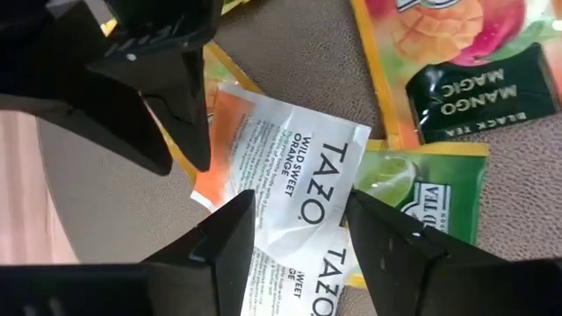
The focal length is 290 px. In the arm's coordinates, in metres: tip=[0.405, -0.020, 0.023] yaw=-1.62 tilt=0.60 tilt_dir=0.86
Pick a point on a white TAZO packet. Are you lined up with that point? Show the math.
White TAZO packet: pixel (287, 149)
Where the gripper would land if it went straight down: (312, 203)
Gap right in the picture ≈ -0.010 m
Gap up in the picture ≈ 0.022 m
Picture right, in the arm's axes = (cos(yaw), sin(yaw)) = (cos(-1.62), sin(-1.62)) = (-0.049, -0.999)
Picture up, in the arm's axes = (-sin(yaw), cos(yaw)) = (0.999, -0.049)
Move = gap right × picture right + gap up × picture up = -0.010 × (-0.049, -0.999) + 0.022 × (0.999, -0.049) = (0.022, 0.009) m
Goal = tip + move = (0.405, -0.020) + (0.022, 0.009) = (0.427, -0.011) m
Length of the move = √(0.022² + 0.009²) = 0.024 m
Lined up (within 0.02 m)? 0.024 ≥ 0.02, so no
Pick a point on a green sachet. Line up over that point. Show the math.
Green sachet: pixel (424, 180)
Where the gripper would land if it went straight down: (312, 203)
Gap right in the picture ≈ 0.040 m
Gap up in the picture ≈ 0.009 m
Picture right, in the arm's axes = (cos(yaw), sin(yaw)) = (cos(-1.62), sin(-1.62)) = (-0.049, -0.999)
Picture up, in the arm's axes = (-sin(yaw), cos(yaw)) = (0.999, -0.049)
Move = gap right × picture right + gap up × picture up = 0.040 × (-0.049, -0.999) + 0.009 × (0.999, -0.049) = (0.007, -0.040) m
Goal = tip + move = (0.405, -0.020) + (0.007, -0.040) = (0.412, -0.060) m
Length of the move = √(0.007² + (-0.040)²) = 0.041 m
Already lined up (within 0.02 m)? 0.041 ≥ 0.02, so no
